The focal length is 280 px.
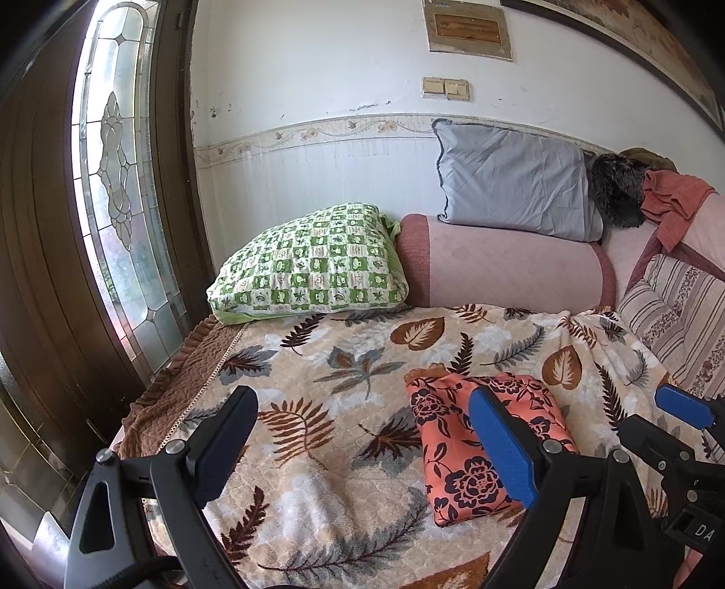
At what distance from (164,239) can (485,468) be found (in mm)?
1174

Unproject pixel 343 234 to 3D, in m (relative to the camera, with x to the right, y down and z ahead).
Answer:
(-0.046, -0.203, 0.713)

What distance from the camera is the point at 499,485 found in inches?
10.24

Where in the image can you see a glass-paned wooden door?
(118, 181)

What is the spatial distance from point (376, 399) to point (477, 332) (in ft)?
1.08

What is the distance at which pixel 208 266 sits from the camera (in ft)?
3.65

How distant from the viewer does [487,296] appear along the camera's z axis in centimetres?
75.6

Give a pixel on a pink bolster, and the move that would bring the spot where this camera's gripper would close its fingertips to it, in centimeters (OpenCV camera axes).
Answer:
(508,277), offset (43.4, -13.7, 60.5)

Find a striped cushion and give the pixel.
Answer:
[680,313]

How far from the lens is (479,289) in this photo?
0.76 metres

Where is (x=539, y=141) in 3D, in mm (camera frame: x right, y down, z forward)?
(615, -586, 674)

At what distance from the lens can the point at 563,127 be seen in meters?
0.68

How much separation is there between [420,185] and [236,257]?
67.1cm

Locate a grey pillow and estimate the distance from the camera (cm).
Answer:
(512,181), 73.8 cm

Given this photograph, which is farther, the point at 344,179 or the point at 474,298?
the point at 344,179

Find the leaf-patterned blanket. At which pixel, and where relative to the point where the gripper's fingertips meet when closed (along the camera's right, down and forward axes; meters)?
(326, 363), offset (-0.071, 0.072, 0.440)

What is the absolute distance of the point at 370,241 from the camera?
71.2 cm

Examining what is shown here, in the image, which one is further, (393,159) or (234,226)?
(234,226)

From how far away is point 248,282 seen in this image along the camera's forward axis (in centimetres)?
64.8

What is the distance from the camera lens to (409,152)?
871mm

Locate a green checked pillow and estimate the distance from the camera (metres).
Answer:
[313,267], 0.669 metres

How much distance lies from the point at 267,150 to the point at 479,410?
3.840 ft

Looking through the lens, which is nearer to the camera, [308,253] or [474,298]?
[308,253]
